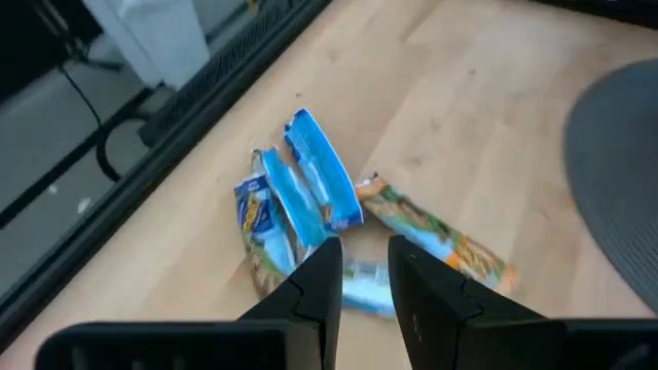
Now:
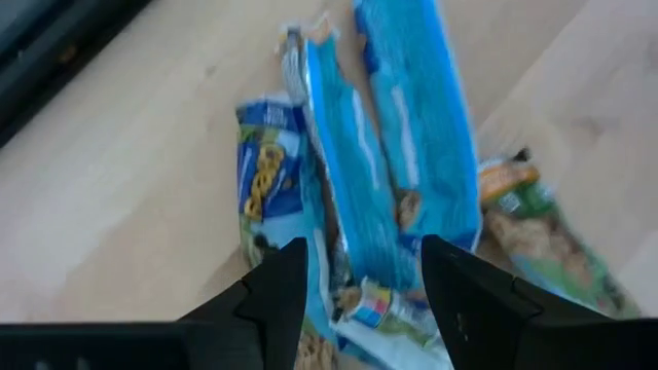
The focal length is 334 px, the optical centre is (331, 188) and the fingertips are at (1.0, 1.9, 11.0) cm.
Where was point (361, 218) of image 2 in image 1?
[304, 223]
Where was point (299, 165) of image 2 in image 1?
[268, 206]
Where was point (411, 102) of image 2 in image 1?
[318, 167]
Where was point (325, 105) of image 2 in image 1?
[275, 174]
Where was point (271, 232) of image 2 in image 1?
[257, 235]
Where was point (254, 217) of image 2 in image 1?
[249, 229]
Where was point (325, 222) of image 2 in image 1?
[287, 231]
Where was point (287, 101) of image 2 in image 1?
[257, 175]
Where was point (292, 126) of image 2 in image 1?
[261, 186]
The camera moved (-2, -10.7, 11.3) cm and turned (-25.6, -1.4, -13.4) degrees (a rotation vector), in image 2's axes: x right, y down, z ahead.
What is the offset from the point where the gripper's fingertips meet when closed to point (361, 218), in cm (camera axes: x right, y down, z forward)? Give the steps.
Same point in image 1: (304, 223)
Lens distortion: small
With the camera's turn undone = (304, 223) rotated by (25.6, 1.4, 13.4) degrees = (321, 64)
Disparity in y = 64 - 218 = -154 px
Pixels from centre = 64 - 188 = -124 px
Depth = (focal length · move down - pixels from centre · move ahead) / disparity = (334 · (-10.7) - (-124) · 11.3) / (-154) = (-3573.8 - (-1401.2)) / (-154) = -2172.6 / (-154) = 14.1 cm
Right of the camera = (x - centre x) · depth / focal length = (361 - 331) · 14.1 / 334 = 1.3 cm
Down from the camera = (y - centre y) · depth / focal length = (218 - 188) · 14.1 / 334 = 1.3 cm
Offset = (right, down, depth) - fingertips = (1.3, 1.3, 14.1) - (1.0, 1.9, 11.0) = (0.3, -0.6, 3.1) cm
Would closing now pinch that exact spot? no
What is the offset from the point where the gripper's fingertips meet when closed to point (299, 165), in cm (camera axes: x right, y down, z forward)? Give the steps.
Same point in image 1: (268, 206)
Lens distortion: small
With the camera's turn undone = (268, 206) rotated by (25.6, 1.4, 13.4) degrees = (287, 35)
Disparity in y = 35 - 165 = -130 px
Pixels from centre = 35 - 188 = -153 px
Depth = (focal length · move down - pixels from centre · move ahead) / disparity = (334 · (-10.7) - (-153) · 11.3) / (-130) = (-3573.8 - (-1728.9)) / (-130) = -1844.9 / (-130) = 14.2 cm
Right of the camera = (x - centre x) · depth / focal length = (299 - 331) · 14.2 / 334 = -1.4 cm
Down from the camera = (y - centre y) · depth / focal length = (165 - 188) · 14.2 / 334 = -1.0 cm
Offset = (right, down, depth) - fingertips = (-1.4, -1.0, 14.2) - (1.0, 1.9, 11.0) = (-2.4, -2.9, 3.2) cm
Would closing now pinch that exact spot? no
